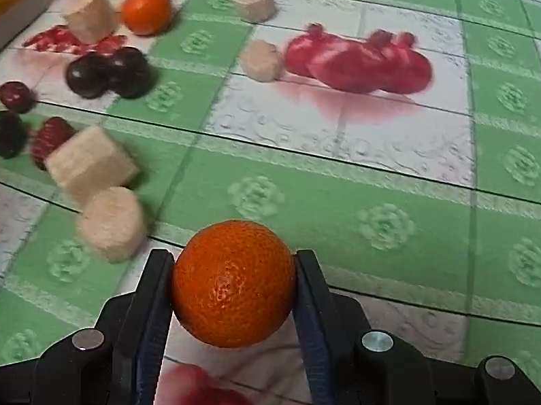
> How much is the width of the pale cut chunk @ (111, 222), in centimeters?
2.8 cm
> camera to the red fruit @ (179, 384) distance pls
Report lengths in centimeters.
13.3 cm
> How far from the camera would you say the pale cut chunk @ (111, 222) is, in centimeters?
16.4 cm
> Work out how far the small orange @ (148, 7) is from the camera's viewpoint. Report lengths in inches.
9.8 in
